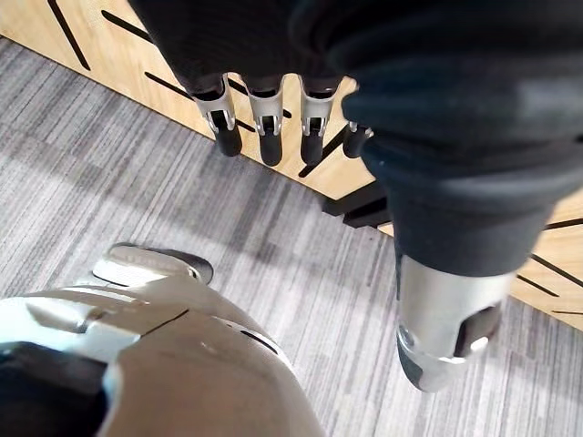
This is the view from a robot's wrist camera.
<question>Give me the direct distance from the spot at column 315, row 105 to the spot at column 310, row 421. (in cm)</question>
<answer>Roughly 17.8 centimeters</answer>
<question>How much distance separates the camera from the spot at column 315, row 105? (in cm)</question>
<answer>Roughly 14.1 centimeters</answer>
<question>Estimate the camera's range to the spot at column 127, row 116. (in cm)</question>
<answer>Roughly 56.8 centimeters</answer>
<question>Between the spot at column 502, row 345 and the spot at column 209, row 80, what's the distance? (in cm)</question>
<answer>Roughly 95.7 centimeters</answer>
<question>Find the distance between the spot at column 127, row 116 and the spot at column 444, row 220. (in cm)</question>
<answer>Roughly 67.6 centimeters</answer>
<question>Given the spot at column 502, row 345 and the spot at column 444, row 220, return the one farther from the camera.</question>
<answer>The spot at column 502, row 345</answer>
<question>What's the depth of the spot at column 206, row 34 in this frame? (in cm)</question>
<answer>Roughly 7.0 centimeters</answer>
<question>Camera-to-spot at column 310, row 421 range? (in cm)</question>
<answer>Roughly 16.1 centimeters</answer>
